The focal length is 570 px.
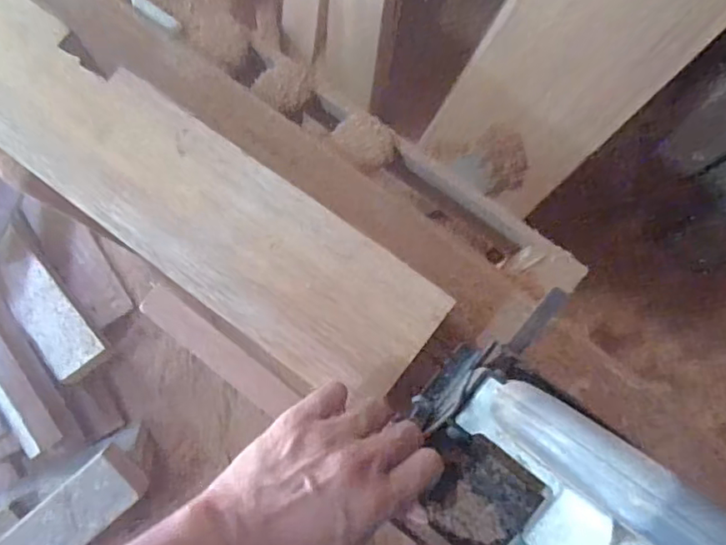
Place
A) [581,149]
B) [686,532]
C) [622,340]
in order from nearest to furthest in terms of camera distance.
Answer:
[686,532] < [581,149] < [622,340]

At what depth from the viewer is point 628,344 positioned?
1.081 m

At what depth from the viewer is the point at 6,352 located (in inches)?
39.22

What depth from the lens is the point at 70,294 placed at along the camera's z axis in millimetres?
1111

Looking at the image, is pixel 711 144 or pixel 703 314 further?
pixel 703 314

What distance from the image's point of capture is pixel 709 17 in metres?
0.685

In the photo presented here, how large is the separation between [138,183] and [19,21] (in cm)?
17.7

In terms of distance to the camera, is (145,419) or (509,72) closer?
(509,72)

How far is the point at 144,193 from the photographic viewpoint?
1.415 ft

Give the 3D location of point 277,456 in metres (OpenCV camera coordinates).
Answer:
(-0.051, 0.109, 0.330)

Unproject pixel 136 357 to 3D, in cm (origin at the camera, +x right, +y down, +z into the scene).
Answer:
(-48.8, 18.3, 116.9)

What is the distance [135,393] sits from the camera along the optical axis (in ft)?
3.811

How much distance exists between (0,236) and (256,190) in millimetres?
880

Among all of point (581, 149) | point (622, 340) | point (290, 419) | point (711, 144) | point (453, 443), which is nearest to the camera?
point (290, 419)

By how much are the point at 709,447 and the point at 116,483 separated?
105.6cm

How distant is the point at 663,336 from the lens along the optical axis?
1075mm

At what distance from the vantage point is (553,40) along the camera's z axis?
817 millimetres

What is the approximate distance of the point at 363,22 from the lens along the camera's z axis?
0.926 metres

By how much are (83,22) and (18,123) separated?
0.465 ft

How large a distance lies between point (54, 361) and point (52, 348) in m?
0.028

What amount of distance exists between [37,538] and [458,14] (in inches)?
47.92

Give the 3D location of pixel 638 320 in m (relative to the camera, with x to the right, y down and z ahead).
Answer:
(0.476, 0.087, 1.076)

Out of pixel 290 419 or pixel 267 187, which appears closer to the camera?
pixel 290 419
